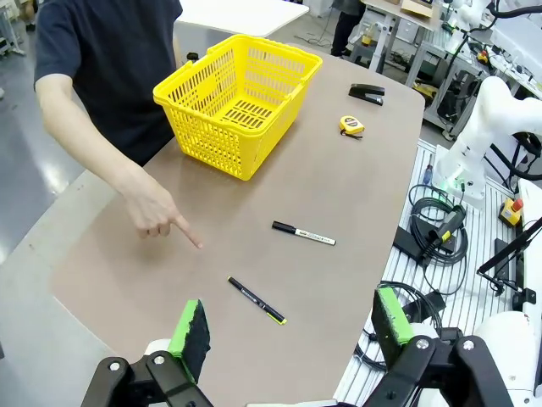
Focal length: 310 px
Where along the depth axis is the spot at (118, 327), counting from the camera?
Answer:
48.8 centimeters.
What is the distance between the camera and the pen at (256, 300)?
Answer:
54.1 centimeters.
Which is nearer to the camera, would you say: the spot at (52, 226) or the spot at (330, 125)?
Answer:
The spot at (330, 125).
